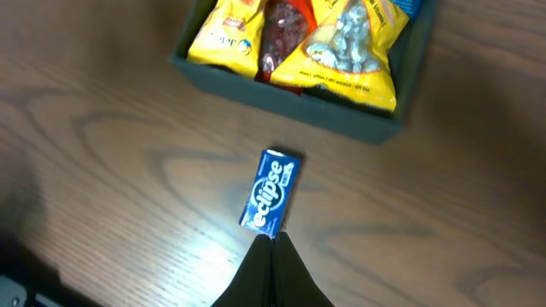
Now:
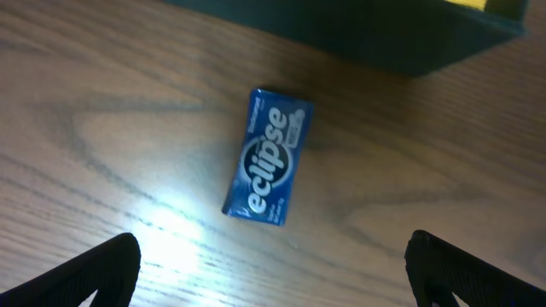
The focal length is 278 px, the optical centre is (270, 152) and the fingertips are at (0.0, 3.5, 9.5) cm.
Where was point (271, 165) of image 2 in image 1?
[270, 196]
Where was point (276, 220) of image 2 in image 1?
[271, 232]
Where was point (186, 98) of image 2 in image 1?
[226, 152]
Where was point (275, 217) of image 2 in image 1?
[270, 229]
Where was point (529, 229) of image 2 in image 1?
[471, 265]
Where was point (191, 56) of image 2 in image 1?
[232, 127]
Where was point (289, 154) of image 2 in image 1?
[282, 190]
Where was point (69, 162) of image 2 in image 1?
[156, 185]
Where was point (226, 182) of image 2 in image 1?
[243, 205]
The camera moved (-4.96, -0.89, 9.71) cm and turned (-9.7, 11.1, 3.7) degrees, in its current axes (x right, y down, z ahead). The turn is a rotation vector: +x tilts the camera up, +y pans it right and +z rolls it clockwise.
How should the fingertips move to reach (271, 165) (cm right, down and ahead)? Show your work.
Match in image 1: (270, 196)
Lens distortion: small
Without the rotation = (270, 196) rotated by (9.7, -11.1, -3.7) degrees = (217, 150)
Shift in x = 217 - 271 = -54 px
Pixels from centre = 217 - 270 = -53 px
Depth = (focal length × move right - pixels from centre × move ahead) / shift = (278 × (-4.96) - (-53) × 9.71) / (-54) = (-1378.88 - (-514.63)) / (-54) = -864.25 / (-54) = 16.0 cm
Right of the camera = (x - centre x) × depth / focal length = (271 - 270) × 16.0 / 278 = 0.1 cm
Down from the camera = (y - centre y) × depth / focal length = (165 - 152) × 16.0 / 278 = 0.7 cm
Offset = (right, down, depth) - fingertips = (0.1, 0.7, 16.0) - (0.0, 3.5, 9.5) = (0.1, -2.8, 6.5) cm
Between the fingers? no
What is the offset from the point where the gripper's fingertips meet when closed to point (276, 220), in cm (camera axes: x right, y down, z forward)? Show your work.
Match in image 1: (271, 232)
Lens distortion: small
Without the rotation = (271, 232) rotated by (9.7, -11.1, -3.7) degrees = (221, 185)
Shift in x = 221 - 276 = -55 px
Pixels from centre = 221 - 270 = -49 px
Depth = (focal length × move right - pixels from centre × move ahead) / shift = (278 × (-4.96) - (-49) × 9.71) / (-55) = (-1378.88 - (-475.79)) / (-55) = -903.09 / (-55) = 16.4 cm
Right of the camera = (x - centre x) × depth / focal length = (276 - 270) × 16.4 / 278 = 0.4 cm
Down from the camera = (y - centre y) × depth / focal length = (220 - 152) × 16.4 / 278 = 4.0 cm
Offset = (right, down, depth) - fingertips = (0.4, 4.0, 16.4) - (0.0, 3.5, 9.5) = (0.4, 0.5, 6.9) cm
Between the fingers? no
